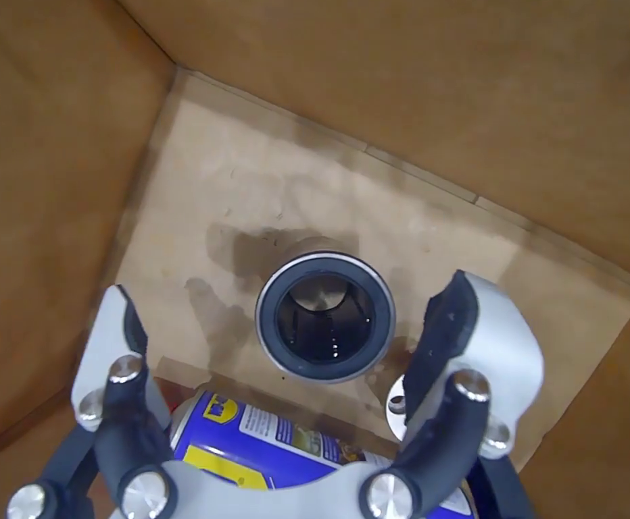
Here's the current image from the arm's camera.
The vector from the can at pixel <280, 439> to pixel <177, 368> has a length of 82 millimeters.
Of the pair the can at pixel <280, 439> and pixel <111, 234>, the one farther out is pixel <111, 234>.
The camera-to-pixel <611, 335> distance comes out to 186 millimeters.
